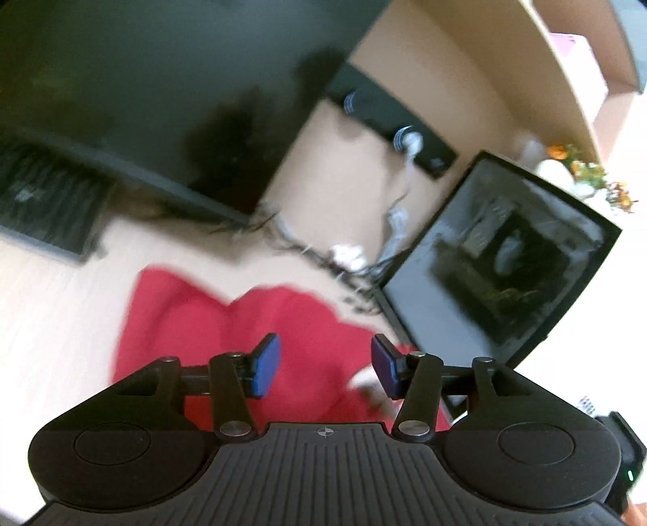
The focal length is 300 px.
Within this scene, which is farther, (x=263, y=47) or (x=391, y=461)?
(x=263, y=47)

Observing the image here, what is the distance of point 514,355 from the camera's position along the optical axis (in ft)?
1.22

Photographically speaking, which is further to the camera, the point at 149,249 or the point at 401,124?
the point at 401,124

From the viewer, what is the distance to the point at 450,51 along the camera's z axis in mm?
478

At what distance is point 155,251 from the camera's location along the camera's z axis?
0.38m

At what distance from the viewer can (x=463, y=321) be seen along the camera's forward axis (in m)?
0.49

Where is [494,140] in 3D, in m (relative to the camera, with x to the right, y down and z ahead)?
(0.417, -0.305, 0.607)

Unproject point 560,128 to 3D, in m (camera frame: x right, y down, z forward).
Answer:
(0.513, -0.298, 0.453)

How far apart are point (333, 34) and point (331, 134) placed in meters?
0.26

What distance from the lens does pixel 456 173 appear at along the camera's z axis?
0.64 m

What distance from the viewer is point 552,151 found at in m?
0.46

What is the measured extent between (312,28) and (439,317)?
50.7 centimetres

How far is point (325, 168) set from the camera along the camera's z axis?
1.893 feet

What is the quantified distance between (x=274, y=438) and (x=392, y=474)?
1.04 inches

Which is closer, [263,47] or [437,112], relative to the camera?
[263,47]

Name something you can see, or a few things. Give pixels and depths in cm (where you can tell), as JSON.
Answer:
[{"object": "light wooden desk", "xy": [53, 299]}, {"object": "glass-sided PC case", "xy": [497, 259]}, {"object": "keyboard", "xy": [44, 206]}, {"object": "wall power strip", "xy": [392, 125], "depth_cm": 53.6}, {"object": "dark monitor", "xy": [153, 89], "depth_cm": 25.6}, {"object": "red fleece garment", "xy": [210, 319]}]

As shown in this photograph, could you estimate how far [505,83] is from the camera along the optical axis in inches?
18.96

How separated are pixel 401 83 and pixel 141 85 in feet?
1.52
